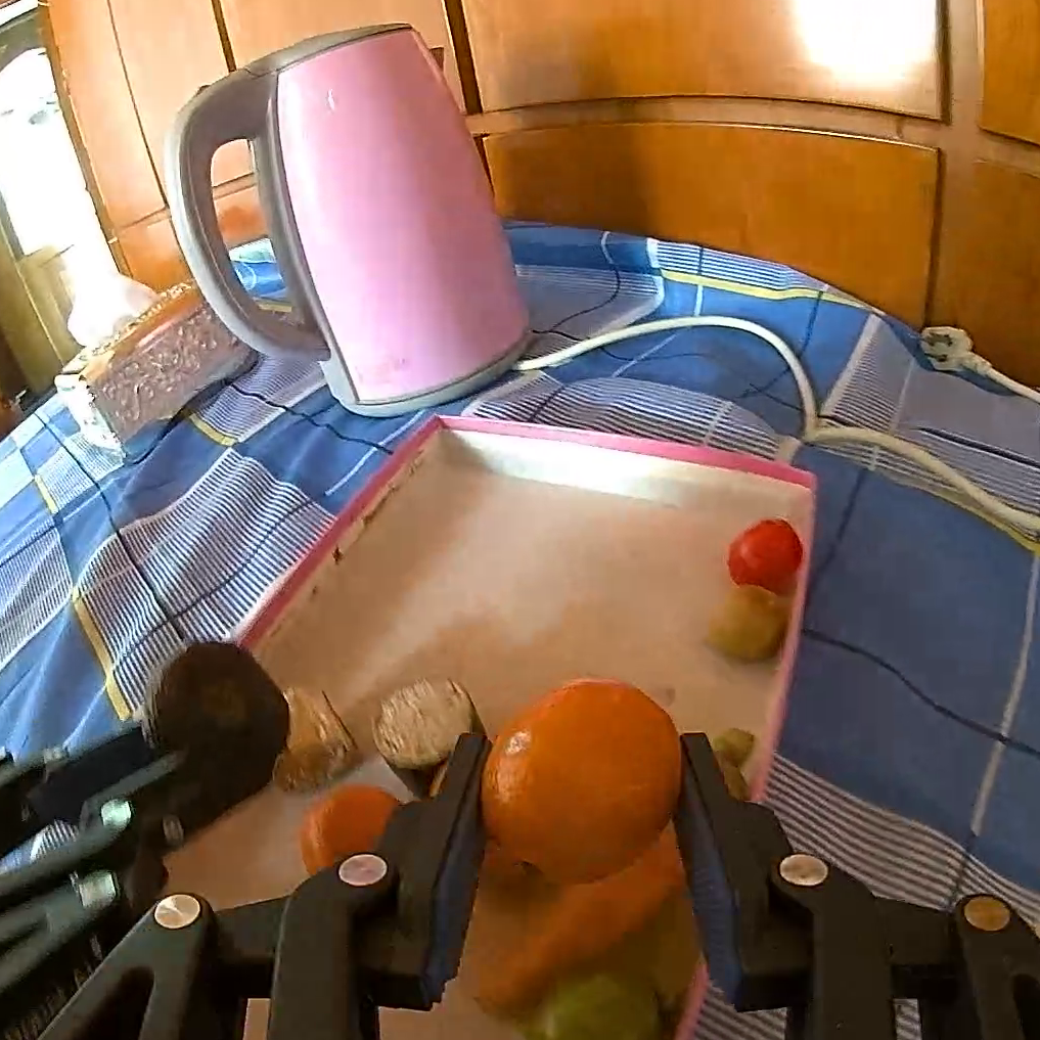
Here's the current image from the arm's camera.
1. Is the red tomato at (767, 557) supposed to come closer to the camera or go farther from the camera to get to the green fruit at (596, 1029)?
closer
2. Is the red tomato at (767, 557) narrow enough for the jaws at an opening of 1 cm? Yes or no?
no
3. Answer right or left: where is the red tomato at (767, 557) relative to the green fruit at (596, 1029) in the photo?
right
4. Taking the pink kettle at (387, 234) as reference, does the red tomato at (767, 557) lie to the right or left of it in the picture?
right
